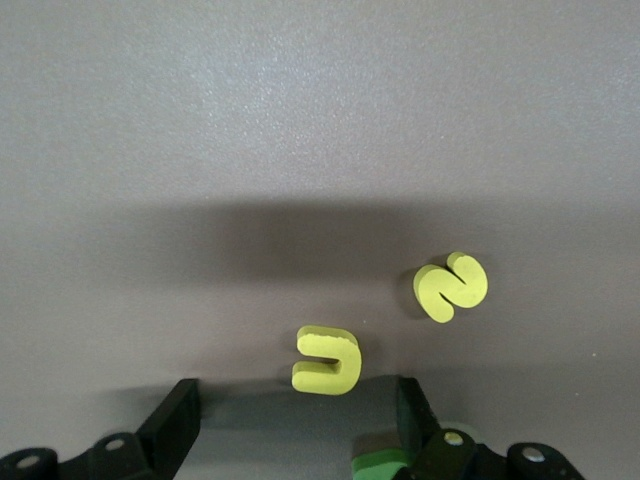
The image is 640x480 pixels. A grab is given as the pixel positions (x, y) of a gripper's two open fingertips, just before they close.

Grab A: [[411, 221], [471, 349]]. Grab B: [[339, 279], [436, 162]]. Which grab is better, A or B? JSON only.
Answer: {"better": "A", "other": "misses"}

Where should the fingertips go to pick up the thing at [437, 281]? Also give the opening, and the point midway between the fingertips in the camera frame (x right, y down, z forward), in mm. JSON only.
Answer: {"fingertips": [[418, 236], [474, 329]], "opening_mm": 42, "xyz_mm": [45, 14, 140]}

